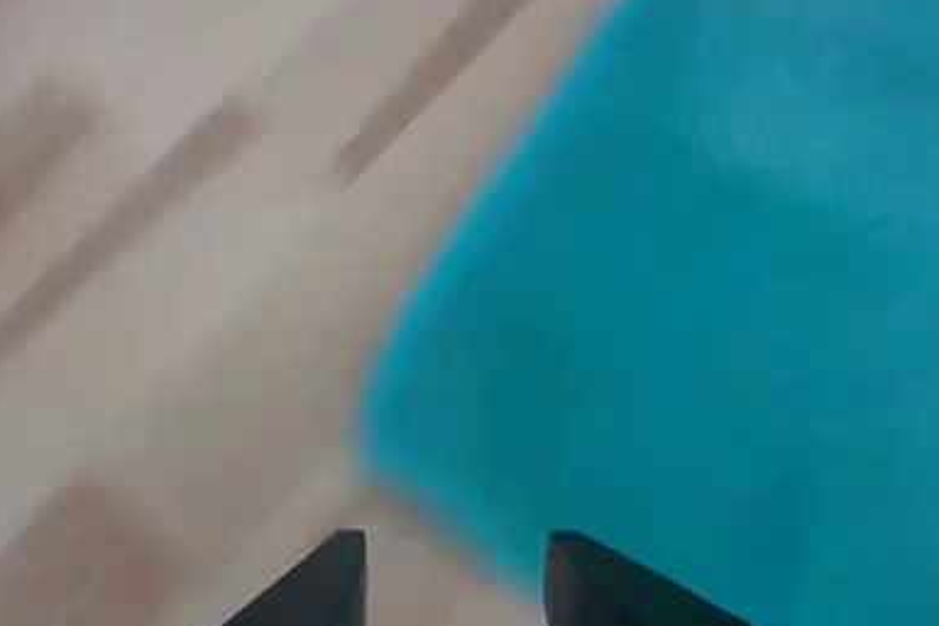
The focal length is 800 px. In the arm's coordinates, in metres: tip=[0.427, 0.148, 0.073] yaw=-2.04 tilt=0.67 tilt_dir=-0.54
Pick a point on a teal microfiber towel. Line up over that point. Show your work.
Teal microfiber towel: pixel (773, 353)
Spot straight below the gripper: (411, 606)
Offset right in the picture: about 0.095 m
Offset up in the picture: about 0.064 m
Picture right, in the arm's axes = (cos(yaw), sin(yaw)) = (cos(-2.04), sin(-2.04)) = (-0.452, -0.892)
Picture up, in the arm's axes = (-sin(yaw), cos(yaw)) = (0.892, -0.452)
Move = offset right * picture right + offset up * picture up = 0.095 * (-0.452, -0.892) + 0.064 * (0.892, -0.452) = (0.014, -0.114) m
Target = tip + move = (0.427, 0.148) + (0.014, -0.114) = (0.441, 0.034) m
Length of the move = sqrt(0.014^2 + (-0.114)^2) = 0.115 m
Lined up before moving (within 0.02 m)? 0.115 >= 0.02, so no
